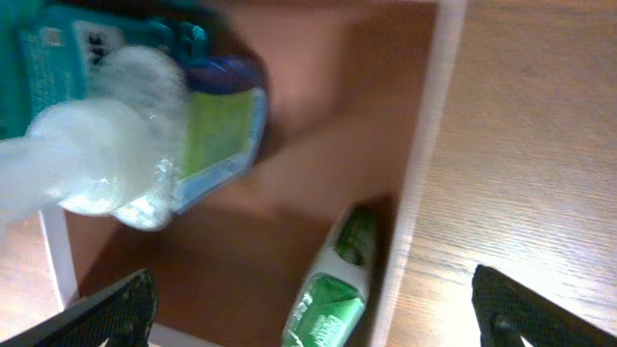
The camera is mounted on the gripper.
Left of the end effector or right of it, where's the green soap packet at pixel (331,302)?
Right, judging by the image.
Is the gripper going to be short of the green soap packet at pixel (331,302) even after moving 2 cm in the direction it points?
yes
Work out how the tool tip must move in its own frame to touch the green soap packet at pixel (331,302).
Go 1.1 cm right, 4.1 cm down and 3.2 cm forward.
